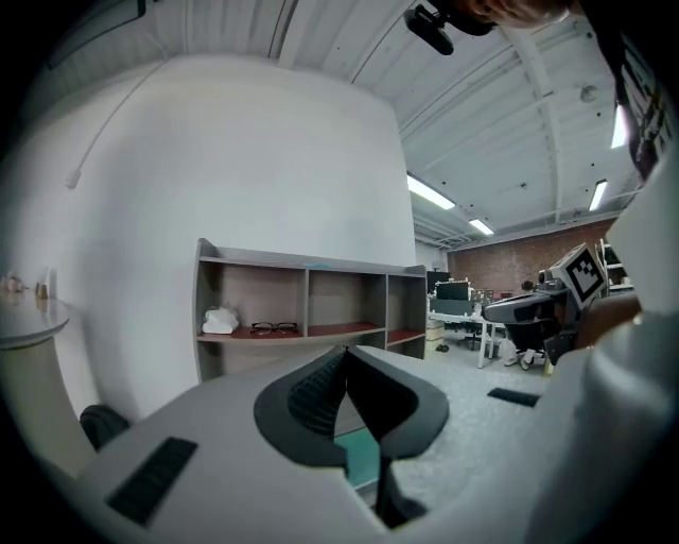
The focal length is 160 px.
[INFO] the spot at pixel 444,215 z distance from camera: 3.134 m
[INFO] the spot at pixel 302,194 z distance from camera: 0.613 m
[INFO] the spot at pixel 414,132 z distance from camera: 1.351 m
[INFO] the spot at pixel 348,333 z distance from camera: 0.508 m
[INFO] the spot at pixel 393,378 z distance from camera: 0.062 m
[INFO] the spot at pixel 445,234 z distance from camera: 3.862 m
